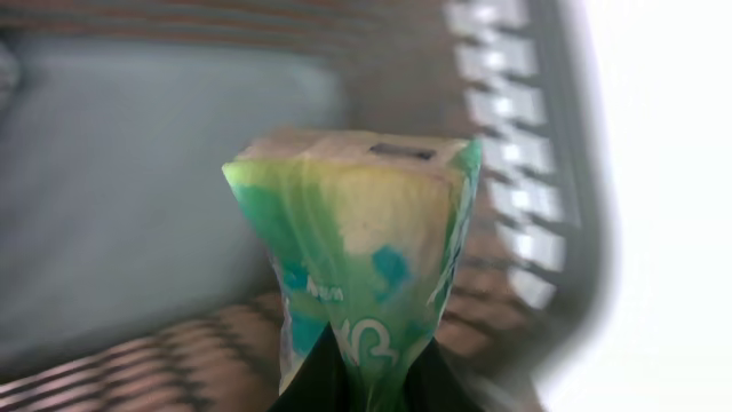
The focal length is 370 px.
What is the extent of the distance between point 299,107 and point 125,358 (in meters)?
0.267

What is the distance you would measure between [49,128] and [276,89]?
186mm

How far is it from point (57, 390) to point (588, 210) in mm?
344

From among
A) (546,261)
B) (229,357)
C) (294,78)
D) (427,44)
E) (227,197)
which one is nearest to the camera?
(229,357)

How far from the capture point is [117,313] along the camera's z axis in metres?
0.281

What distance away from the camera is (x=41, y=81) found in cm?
26.8

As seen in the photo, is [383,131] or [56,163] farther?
[383,131]

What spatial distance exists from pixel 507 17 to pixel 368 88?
14.7 centimetres

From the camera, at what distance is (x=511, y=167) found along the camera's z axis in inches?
10.96

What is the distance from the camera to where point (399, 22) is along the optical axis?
1.064ft

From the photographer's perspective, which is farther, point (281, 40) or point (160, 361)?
point (281, 40)

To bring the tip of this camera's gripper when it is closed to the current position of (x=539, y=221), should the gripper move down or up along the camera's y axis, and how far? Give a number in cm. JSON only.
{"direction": "up", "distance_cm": 2.3}

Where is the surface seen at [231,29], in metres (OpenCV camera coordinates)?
(-0.119, -0.154, 0.320)

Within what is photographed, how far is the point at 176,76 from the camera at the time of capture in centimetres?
32.1

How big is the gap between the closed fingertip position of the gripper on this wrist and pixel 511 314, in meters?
0.164

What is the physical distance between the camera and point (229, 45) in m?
0.342

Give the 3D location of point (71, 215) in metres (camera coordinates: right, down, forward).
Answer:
(-0.220, 0.007, 0.271)

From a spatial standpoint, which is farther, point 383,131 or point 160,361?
point 383,131

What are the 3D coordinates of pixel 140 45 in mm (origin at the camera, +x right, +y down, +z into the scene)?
(-188, -133, 303)

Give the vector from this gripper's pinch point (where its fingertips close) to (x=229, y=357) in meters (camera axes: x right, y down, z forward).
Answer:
(-0.084, 0.058, 0.129)

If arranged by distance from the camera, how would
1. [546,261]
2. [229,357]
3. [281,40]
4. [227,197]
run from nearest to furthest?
1. [229,357]
2. [546,261]
3. [227,197]
4. [281,40]

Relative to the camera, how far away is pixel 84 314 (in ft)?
0.886

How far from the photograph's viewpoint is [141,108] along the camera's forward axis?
11.93 inches

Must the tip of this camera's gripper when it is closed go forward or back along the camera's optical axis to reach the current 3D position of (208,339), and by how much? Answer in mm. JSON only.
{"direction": "forward", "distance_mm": 158}

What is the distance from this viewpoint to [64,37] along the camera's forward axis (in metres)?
0.273

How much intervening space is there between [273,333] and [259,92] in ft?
0.764

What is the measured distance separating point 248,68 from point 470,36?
0.209m
